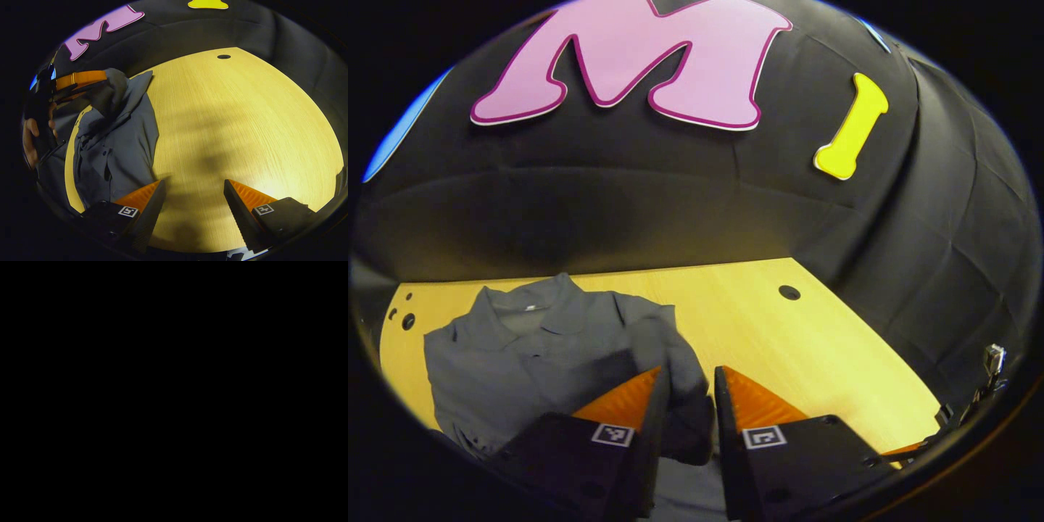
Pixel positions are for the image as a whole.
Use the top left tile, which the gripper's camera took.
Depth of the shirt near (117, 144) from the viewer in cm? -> 28.0 centimeters
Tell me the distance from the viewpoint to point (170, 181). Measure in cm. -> 18.6 centimeters
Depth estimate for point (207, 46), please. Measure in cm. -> 39.8 centimeters
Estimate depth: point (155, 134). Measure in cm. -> 25.0 centimeters
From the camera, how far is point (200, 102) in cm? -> 25.6 centimeters
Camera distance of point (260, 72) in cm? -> 23.9 centimeters
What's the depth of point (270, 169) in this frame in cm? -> 12.8 centimeters
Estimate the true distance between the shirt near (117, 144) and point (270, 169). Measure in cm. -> 33.8 centimeters
